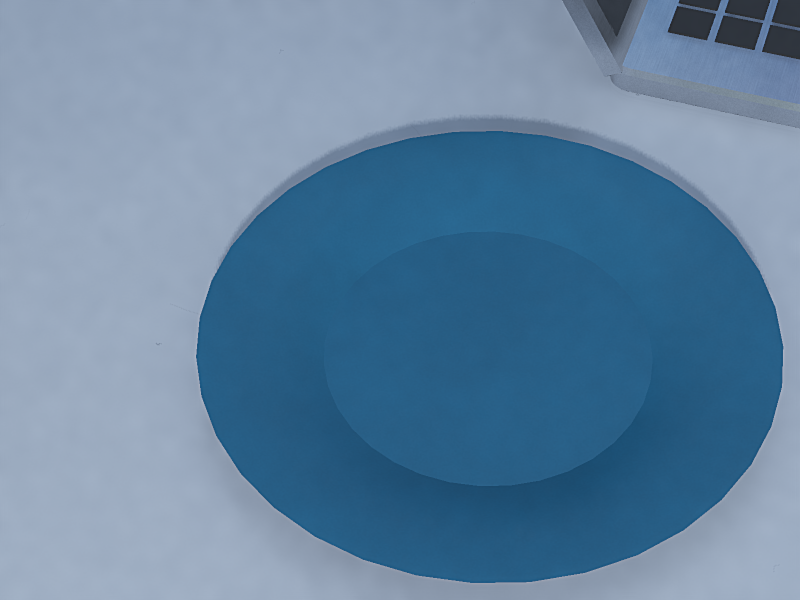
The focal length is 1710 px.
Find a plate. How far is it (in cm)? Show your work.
Pixel: (489, 357)
Opposite edges: (196, 357), (782, 357)
Apparent size = 782 − 196 = 586 px
Real size ≈ 19.6 cm
Distance from the camera = focal length × real size ÷ apparent size = 1710 × 19.6 ÷ 586 = 57.2 cm
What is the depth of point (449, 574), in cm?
51.8
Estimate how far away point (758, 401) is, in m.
0.560
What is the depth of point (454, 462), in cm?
55.8
